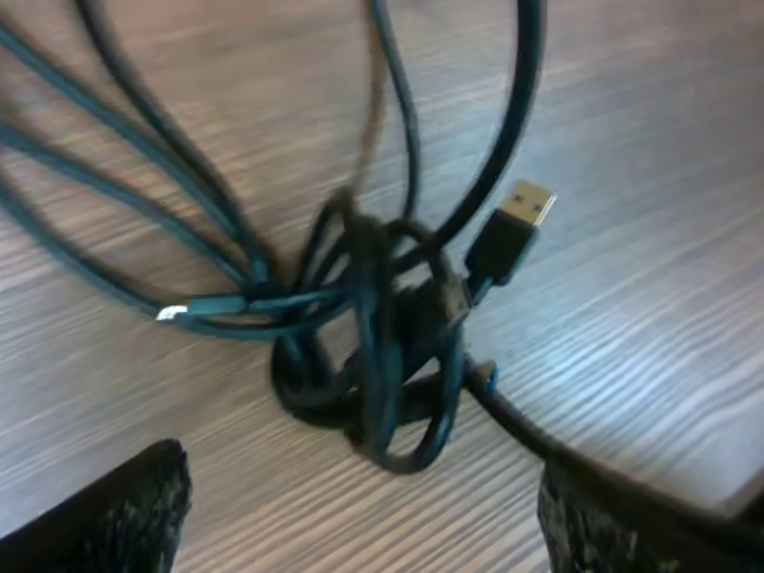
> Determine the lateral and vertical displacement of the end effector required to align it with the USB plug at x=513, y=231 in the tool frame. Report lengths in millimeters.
right by 42 mm / up by 21 mm
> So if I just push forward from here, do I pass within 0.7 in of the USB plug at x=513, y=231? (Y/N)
N
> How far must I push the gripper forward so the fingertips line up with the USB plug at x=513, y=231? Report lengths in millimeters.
71 mm
